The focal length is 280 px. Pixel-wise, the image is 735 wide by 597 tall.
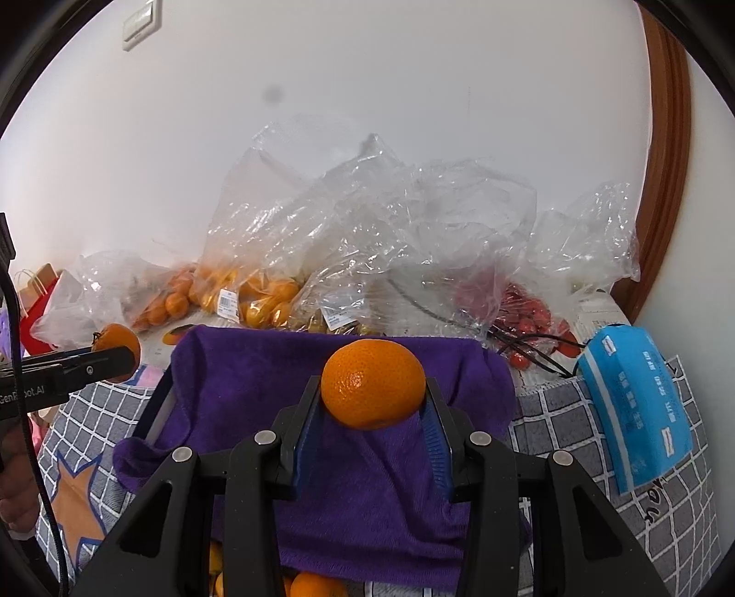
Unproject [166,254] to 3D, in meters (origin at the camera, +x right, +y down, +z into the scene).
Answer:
(-0.381, -0.109, 0.415)

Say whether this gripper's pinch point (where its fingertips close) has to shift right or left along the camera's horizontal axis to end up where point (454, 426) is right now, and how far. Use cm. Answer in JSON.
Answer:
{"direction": "right", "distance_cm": 2.3}

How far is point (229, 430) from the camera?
22.9 centimetres

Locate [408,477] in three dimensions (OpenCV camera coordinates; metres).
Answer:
(0.028, 0.128, 0.193)

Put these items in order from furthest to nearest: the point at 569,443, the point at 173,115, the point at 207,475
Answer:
the point at 173,115, the point at 569,443, the point at 207,475

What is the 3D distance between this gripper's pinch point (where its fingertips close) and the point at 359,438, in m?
0.114

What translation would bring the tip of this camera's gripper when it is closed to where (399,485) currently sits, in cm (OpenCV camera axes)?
(2.0, 9.6, 5.9)

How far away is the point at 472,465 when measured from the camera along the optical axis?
6.6cm

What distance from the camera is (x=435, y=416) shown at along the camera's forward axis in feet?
0.284

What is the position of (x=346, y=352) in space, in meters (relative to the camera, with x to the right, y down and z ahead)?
(-0.010, 0.015, 0.105)

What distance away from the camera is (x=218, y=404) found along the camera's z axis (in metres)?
0.251

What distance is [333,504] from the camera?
18.0 cm

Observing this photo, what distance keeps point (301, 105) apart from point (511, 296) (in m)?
0.342

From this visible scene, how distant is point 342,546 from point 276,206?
1.125ft

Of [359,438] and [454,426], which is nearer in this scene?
[454,426]

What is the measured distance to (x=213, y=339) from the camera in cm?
29.0

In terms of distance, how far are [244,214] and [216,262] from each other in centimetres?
8.6

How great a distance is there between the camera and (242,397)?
0.257m

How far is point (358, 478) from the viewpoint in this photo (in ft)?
0.643

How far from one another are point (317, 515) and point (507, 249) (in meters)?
0.254

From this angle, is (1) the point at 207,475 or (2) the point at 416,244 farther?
(2) the point at 416,244

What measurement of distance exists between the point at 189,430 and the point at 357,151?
365mm

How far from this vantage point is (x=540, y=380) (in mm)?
245

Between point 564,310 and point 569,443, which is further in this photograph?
point 564,310

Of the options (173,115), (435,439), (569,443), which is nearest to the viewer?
(435,439)

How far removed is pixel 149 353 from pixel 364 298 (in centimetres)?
32.4

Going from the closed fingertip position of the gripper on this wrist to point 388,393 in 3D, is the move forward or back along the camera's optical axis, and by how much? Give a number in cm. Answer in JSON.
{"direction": "back", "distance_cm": 3.6}
